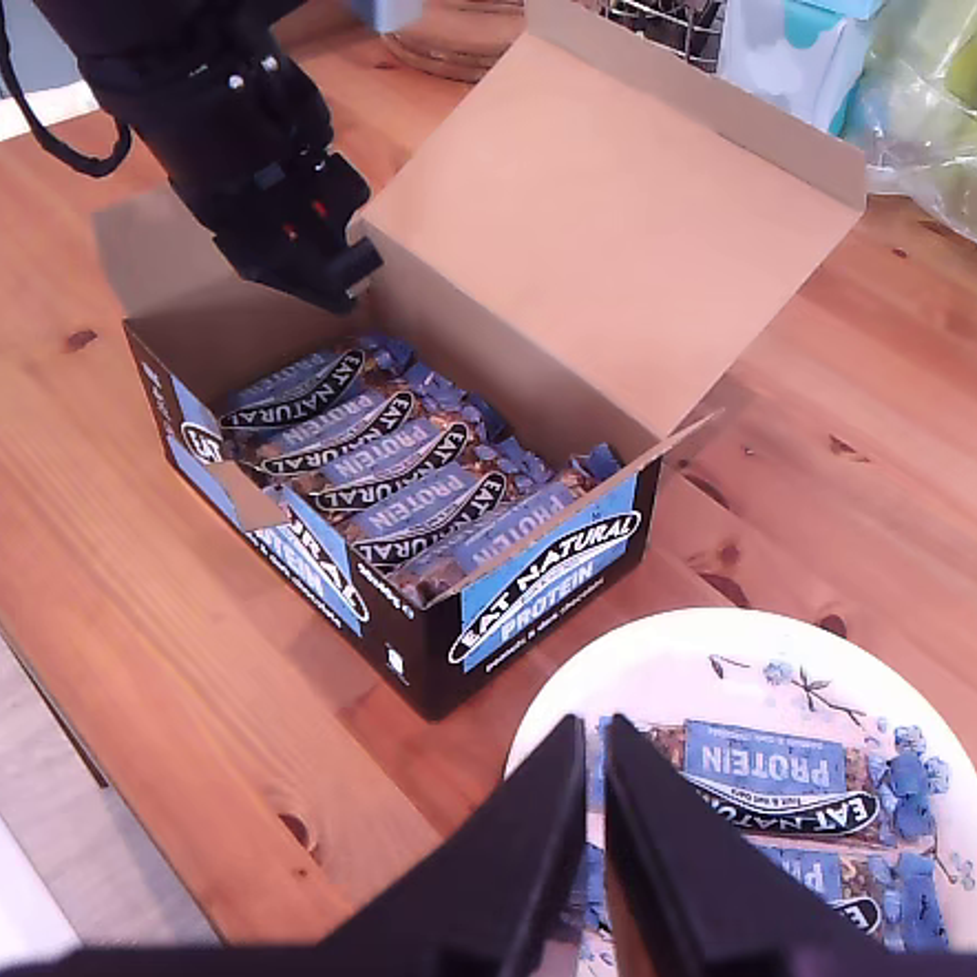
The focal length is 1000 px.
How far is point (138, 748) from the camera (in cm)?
43.2
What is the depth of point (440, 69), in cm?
84.6
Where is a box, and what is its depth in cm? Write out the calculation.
Pixel: (595, 233)
Edge pixels: (232, 526), (691, 66)
Size in the image = √((691 − 232)² + (526 − 66)²) = 650 px
Real size ≈ 30.8 cm
Distance = focal length × real size / size in the image = 1000 × 30.8 / 650 = 47.4 cm
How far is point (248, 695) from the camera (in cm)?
45.2
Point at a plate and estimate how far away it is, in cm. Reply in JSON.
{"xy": [737, 668], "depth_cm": 45.8}
